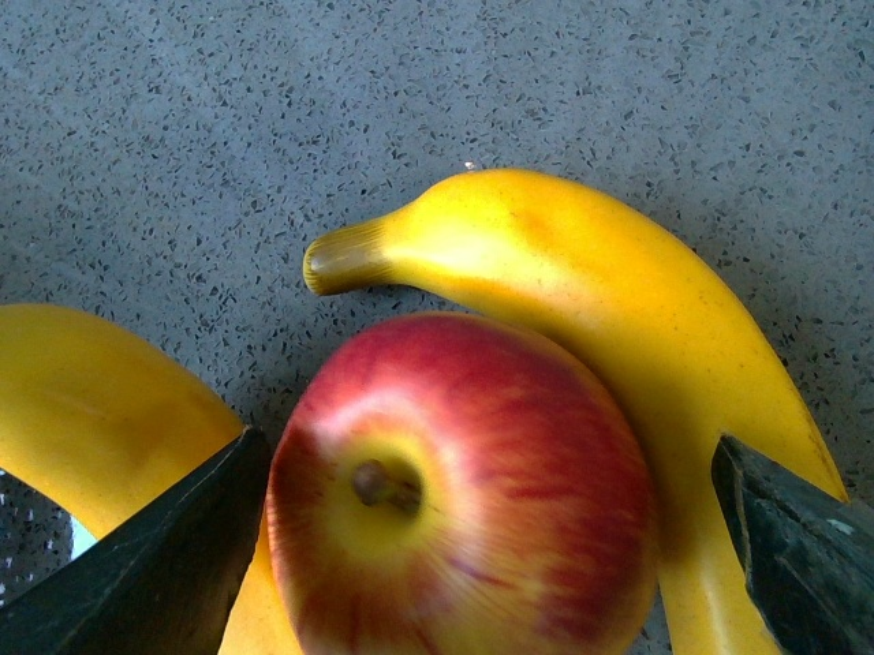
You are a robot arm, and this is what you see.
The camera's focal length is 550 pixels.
> Is the apple near (462, 494) less than 1 centimeter away from the gripper tips or not? Answer in JSON.
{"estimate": false}
> Is the banana near (533, 249) less than 7 centimeters away from the gripper tips or not? Answer in JSON.
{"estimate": true}
